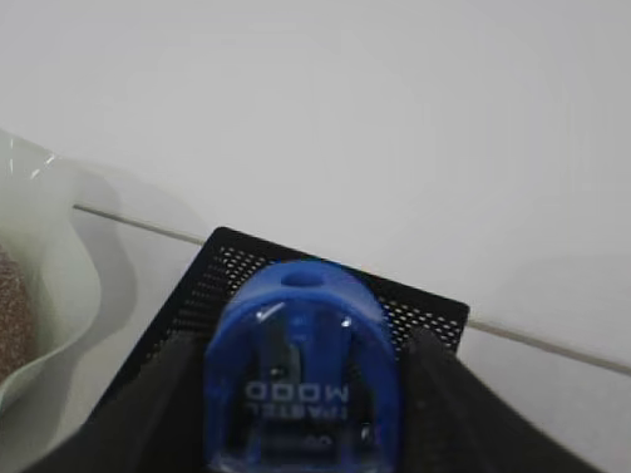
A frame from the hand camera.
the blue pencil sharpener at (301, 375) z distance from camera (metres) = 0.106
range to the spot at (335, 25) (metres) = 0.425
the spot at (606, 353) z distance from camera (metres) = 0.263
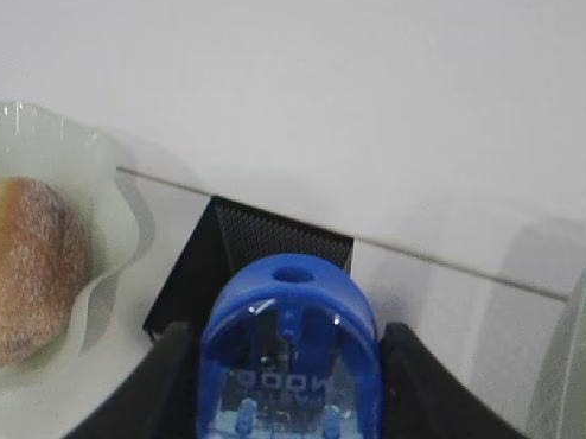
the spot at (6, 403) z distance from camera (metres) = 0.335
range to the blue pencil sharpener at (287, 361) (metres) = 0.105
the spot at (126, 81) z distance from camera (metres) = 0.474
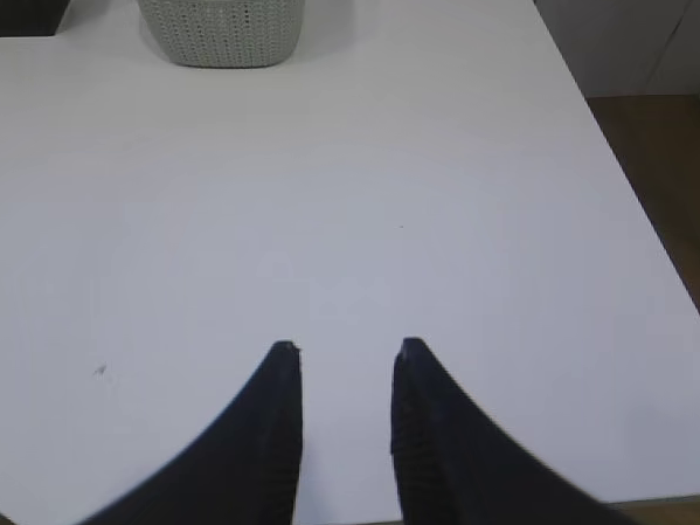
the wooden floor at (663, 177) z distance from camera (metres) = 1.535
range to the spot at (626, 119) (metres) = 1.667
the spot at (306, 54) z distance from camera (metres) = 0.555
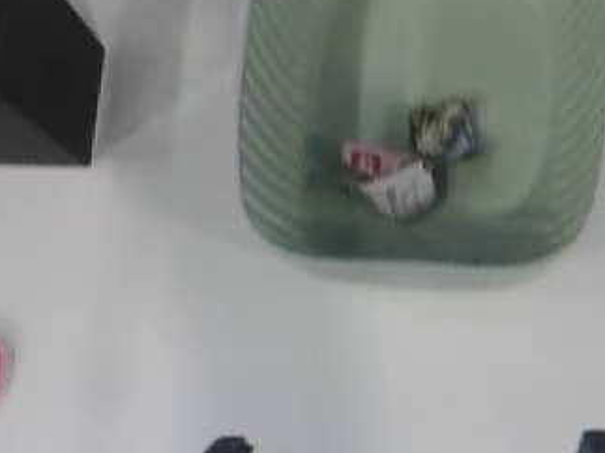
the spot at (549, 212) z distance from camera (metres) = 0.440
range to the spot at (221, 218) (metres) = 0.480
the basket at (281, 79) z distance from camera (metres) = 0.456
